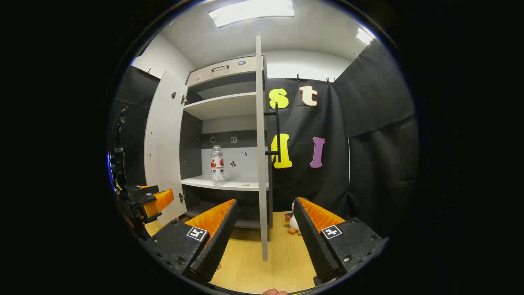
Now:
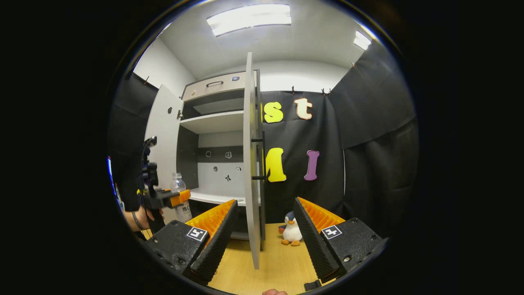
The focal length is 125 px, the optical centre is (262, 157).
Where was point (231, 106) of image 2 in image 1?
[236, 91]
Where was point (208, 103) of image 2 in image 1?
[213, 88]
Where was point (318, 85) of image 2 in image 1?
[322, 74]
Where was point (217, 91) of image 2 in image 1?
[223, 74]
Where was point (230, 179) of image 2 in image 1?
[235, 164]
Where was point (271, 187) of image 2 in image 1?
[277, 174]
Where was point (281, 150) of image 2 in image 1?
[286, 136]
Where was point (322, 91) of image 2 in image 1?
[327, 80]
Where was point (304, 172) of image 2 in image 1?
[310, 159]
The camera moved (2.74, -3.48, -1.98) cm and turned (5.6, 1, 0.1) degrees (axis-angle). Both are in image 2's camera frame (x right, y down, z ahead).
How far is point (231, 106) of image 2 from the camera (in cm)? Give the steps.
In image 1: (236, 91)
Lens distortion: too large to triangulate
Depth ≈ 80.9 cm
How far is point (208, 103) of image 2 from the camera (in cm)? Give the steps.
In image 1: (213, 88)
Lens distortion: too large to triangulate
Depth ≈ 72.0 cm
